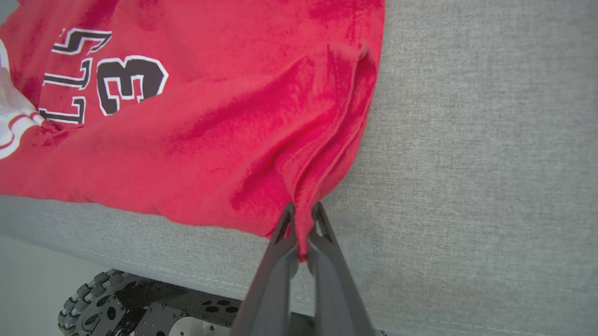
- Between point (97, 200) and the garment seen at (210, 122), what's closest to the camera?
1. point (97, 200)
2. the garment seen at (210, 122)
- 2
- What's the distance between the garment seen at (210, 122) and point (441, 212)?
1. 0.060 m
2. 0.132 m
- 2
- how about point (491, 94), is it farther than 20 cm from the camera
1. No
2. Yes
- 1
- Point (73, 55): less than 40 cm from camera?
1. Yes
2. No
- 1
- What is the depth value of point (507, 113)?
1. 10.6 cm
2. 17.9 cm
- 1
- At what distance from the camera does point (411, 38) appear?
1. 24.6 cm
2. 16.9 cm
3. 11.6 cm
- 3
